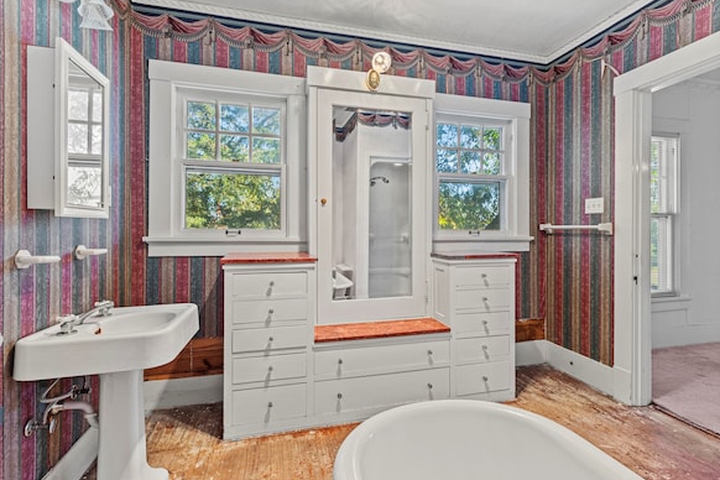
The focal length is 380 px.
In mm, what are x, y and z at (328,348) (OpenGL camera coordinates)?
(-194, -672, -2394)

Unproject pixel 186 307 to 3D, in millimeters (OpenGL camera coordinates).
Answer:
(-964, -373, -2148)

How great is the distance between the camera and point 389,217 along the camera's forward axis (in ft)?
9.12

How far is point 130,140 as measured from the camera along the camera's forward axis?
2.52m

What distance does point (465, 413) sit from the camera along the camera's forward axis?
1.55m

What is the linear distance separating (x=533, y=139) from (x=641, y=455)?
2.43 meters

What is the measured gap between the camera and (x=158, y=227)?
2588 mm

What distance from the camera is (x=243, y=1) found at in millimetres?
2557

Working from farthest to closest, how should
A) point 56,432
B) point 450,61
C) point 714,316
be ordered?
point 714,316, point 450,61, point 56,432

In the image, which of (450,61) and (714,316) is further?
(714,316)

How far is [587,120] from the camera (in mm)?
2948

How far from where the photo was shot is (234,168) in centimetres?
273

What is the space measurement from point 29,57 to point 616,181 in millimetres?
3324

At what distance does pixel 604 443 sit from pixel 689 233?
2.82 metres

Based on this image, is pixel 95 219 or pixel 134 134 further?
pixel 134 134

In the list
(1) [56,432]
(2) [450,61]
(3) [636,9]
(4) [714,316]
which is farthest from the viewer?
(4) [714,316]

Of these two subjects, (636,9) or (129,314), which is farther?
(636,9)

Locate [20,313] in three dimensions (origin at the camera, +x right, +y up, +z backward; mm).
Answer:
(-1270, -275, -1459)

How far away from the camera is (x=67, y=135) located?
64.1 inches

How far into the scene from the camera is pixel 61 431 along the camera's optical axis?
1.78 metres

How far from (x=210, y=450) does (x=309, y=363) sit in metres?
0.69

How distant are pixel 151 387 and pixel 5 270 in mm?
1559

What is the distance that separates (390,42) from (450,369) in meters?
2.49
